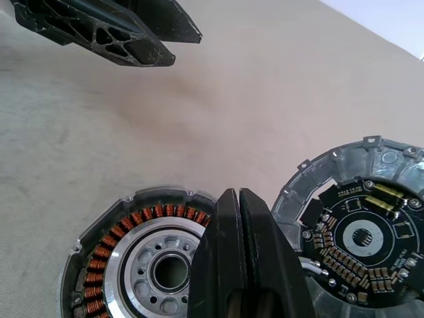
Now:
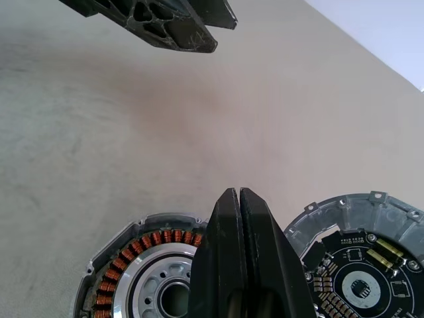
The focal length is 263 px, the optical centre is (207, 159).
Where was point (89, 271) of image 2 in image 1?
[76, 249]
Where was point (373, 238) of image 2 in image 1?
[371, 184]
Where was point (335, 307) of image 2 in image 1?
[337, 260]
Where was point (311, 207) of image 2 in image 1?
[304, 165]
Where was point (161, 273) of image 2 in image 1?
[155, 246]
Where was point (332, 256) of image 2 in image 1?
[331, 210]
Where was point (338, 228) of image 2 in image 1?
[334, 182]
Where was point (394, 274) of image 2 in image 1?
[396, 216]
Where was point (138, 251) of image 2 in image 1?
[128, 227]
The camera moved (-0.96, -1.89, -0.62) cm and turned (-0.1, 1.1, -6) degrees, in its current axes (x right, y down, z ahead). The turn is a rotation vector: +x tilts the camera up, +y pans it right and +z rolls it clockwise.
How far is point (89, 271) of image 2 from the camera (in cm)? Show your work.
Same point in image 1: (76, 249)
Lens distortion: small
With the camera's turn undone = (76, 249) rotated by (0.1, -1.1, 6) degrees = (61, 235)
Disparity in y = 235 − 271 = -36 px
Pixels from centre = 235 − 159 = 76 px
Depth = (focal length × move down − pixels from centre × move ahead) ÷ disparity = (263 × (-1.89) − 76 × (-0.62)) ÷ (-36) = (-497.07 − (-47.12)) ÷ (-36) = -449.95 ÷ (-36) = 12.5 cm
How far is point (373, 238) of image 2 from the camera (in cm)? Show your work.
Same point in image 1: (371, 184)
Lens distortion: small
With the camera's turn undone = (371, 184) rotated by (0.1, -1.1, 6) degrees = (361, 200)
Disparity in y = 200 − 238 = -38 px
Pixels from centre = 200 − 159 = 41 px
Depth = (focal length × move down − pixels from centre × move ahead) ÷ disparity = (263 × (-1.89) − 41 × (-0.62)) ÷ (-38) = (-497.07 − (-25.42)) ÷ (-38) = -471.65 ÷ (-38) = 12.4 cm
